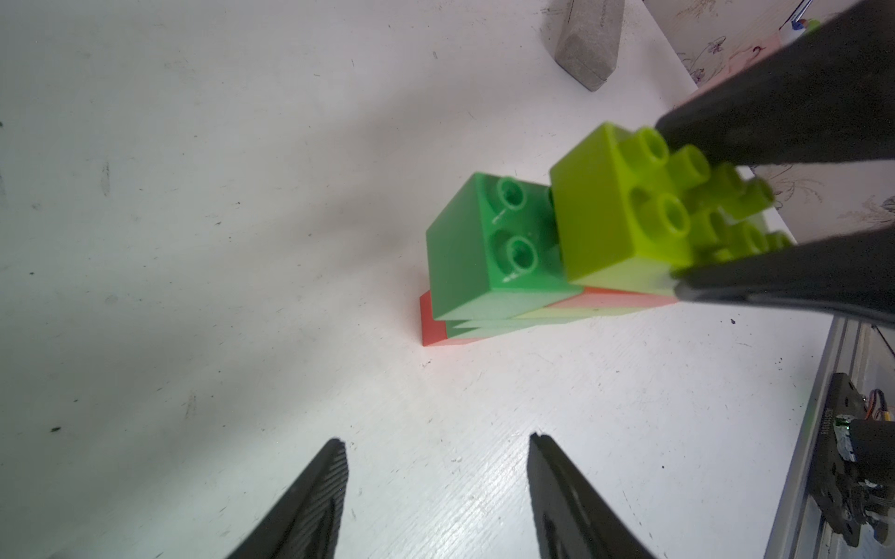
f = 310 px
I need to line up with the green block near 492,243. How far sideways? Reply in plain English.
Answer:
Looks like 0.013 m to the right.
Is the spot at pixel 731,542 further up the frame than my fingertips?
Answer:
No.
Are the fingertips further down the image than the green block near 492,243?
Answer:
Yes.
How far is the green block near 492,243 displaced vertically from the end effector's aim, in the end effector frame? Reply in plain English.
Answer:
0.057 m up.
